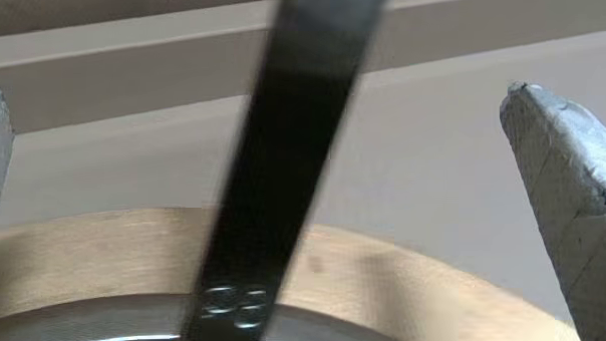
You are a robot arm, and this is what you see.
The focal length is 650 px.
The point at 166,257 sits 17cm from the camera.
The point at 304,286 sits 17cm from the camera.
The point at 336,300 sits 17cm from the camera.
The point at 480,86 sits 25cm from the camera.
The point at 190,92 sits 21cm from the camera.
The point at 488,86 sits 25cm from the camera.
